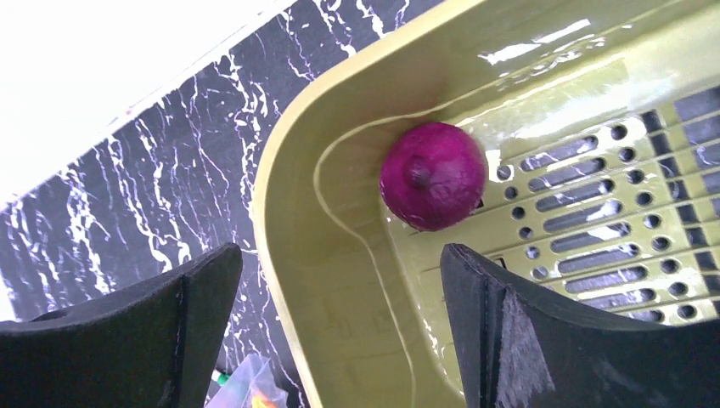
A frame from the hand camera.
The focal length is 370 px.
Does the spot at pixel (x=532, y=171) lie farther from the camera than the spot at pixel (x=219, y=311)?
[A] Yes
[B] No
A
which is nearer, the spot at pixel (x=290, y=81) or the spot at pixel (x=297, y=163)
[A] the spot at pixel (x=297, y=163)
[B] the spot at pixel (x=290, y=81)
A
The spot at pixel (x=177, y=380) nearer to the lens than the spot at pixel (x=153, y=116)?
[A] Yes
[B] No
A
Please give distance of the spot at pixel (x=532, y=171) from the spot at pixel (x=297, y=163).
[A] 17.6 cm
[B] 38.8 cm
[C] 26.1 cm
A
How far into the scene is the spot at pixel (x=664, y=121), counting from the camera?
[A] 111.3 cm
[B] 51.2 cm
[C] 242.3 cm
[D] 23.5 cm
D
Could you work out the distance between the spot at pixel (x=153, y=116) and the spot at pixel (x=219, y=311)?
[A] 191.8 cm
[B] 40.3 cm
[C] 418.4 cm
[D] 87.9 cm
B
What is the Euclidean distance between the spot at pixel (x=290, y=81) and the spot at pixel (x=664, y=121)?
[A] 30.2 cm
[B] 126.1 cm
[C] 14.8 cm
[D] 61.7 cm
A
